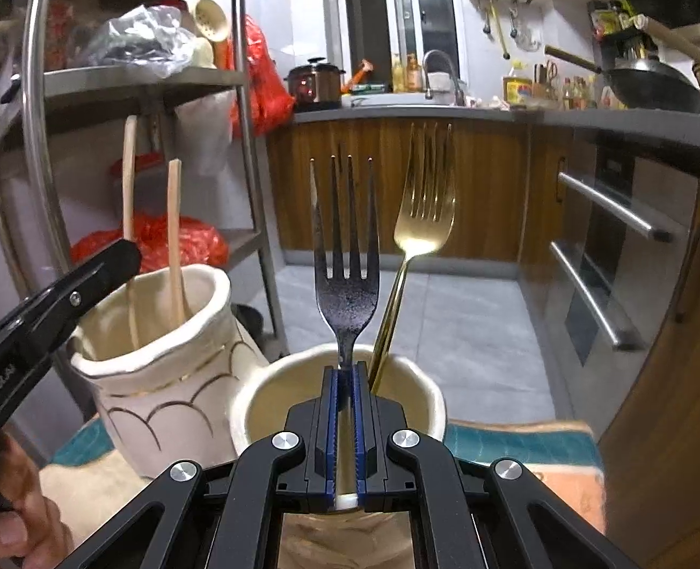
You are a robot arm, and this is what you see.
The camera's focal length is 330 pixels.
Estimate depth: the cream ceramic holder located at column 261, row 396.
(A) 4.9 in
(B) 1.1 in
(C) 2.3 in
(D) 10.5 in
A
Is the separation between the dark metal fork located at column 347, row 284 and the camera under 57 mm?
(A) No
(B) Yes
A
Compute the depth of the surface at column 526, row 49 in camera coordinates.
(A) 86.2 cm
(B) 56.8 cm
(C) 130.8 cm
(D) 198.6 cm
C
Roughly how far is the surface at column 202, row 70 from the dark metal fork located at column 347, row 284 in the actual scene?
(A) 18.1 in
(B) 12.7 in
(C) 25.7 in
C
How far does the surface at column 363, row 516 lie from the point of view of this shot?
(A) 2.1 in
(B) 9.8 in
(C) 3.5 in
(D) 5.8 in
C
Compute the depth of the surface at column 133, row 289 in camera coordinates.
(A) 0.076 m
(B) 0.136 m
B
